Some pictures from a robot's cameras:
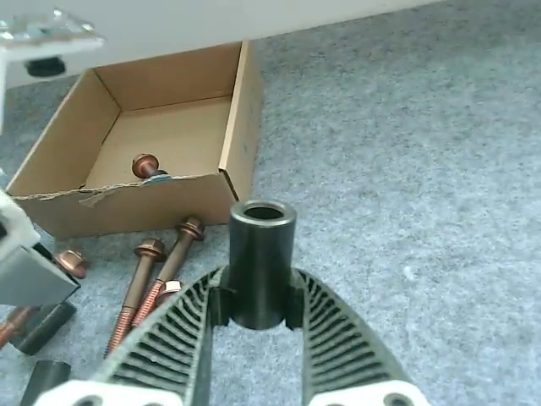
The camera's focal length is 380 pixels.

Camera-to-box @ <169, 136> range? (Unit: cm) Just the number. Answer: 33.5
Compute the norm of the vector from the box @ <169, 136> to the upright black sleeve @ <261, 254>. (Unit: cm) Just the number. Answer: 26.2
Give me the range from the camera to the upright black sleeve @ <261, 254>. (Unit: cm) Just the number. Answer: 10.0
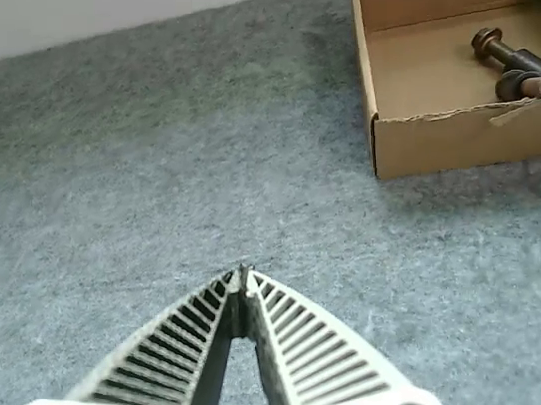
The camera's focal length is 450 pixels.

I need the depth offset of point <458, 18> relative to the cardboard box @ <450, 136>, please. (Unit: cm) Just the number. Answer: 10.1
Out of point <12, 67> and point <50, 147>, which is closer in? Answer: point <50, 147>
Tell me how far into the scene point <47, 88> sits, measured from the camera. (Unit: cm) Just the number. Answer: 43.5
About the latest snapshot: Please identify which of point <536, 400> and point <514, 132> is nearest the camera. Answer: point <536, 400>
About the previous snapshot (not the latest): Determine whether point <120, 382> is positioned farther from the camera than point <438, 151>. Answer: No.
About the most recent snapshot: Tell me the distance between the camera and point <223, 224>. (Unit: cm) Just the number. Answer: 28.4
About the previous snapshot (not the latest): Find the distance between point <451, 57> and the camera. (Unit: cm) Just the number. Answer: 32.5
